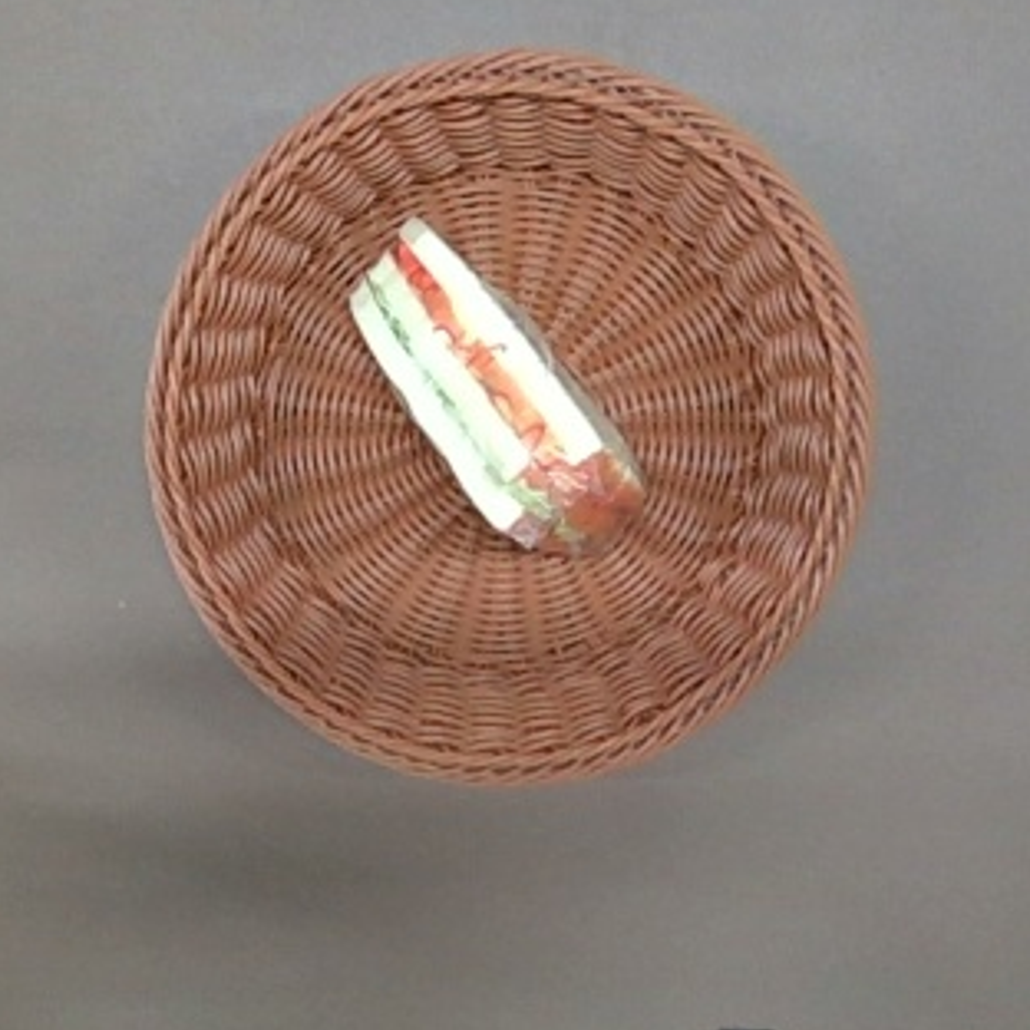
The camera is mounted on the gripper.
Prompt: What's the actual width across the basket? Use inches.
Response: I'd estimate 11.6 inches.

Prompt: farther from camera: the basket or the sandwich?
Response: The more distant is the basket.

